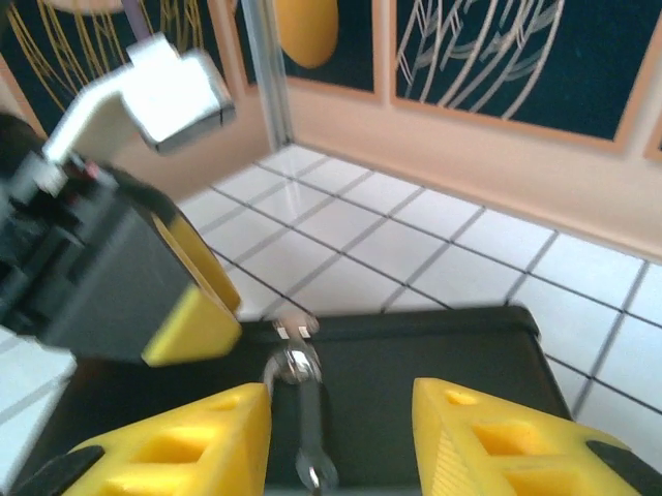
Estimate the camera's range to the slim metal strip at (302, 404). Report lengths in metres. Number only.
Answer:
0.172
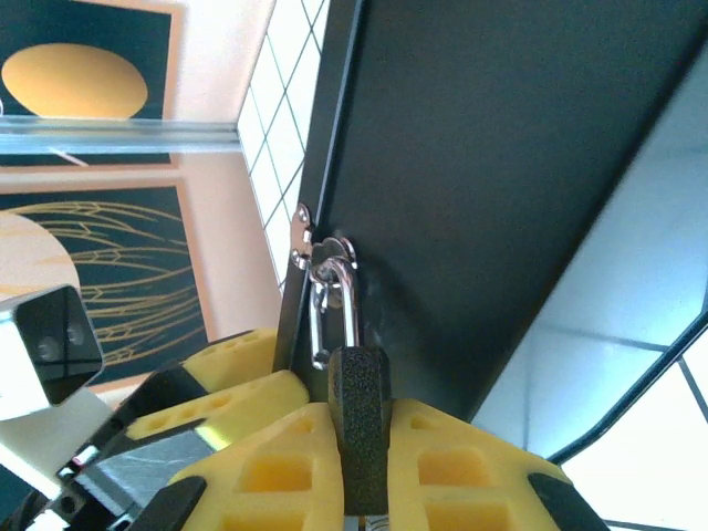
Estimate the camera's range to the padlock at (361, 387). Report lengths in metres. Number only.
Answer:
0.080
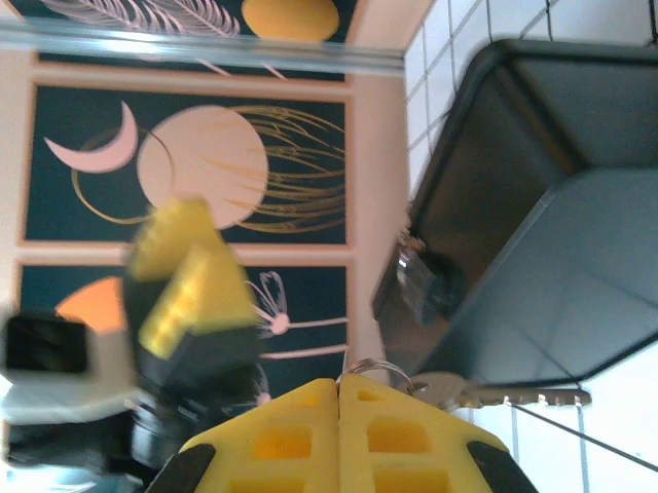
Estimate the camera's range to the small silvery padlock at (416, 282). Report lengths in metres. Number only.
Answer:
0.225
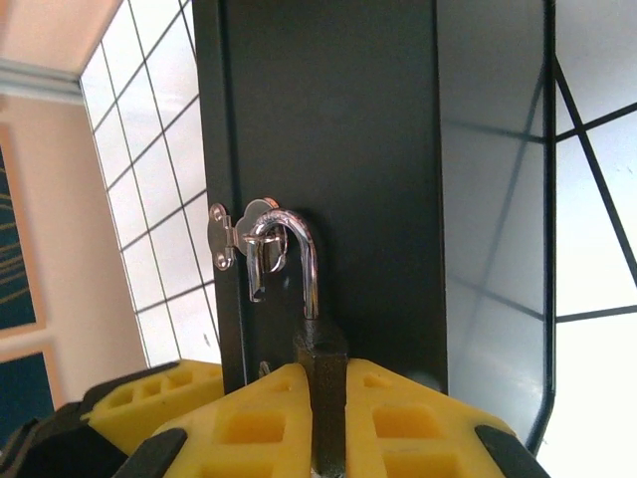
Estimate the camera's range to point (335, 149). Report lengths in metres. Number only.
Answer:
0.099
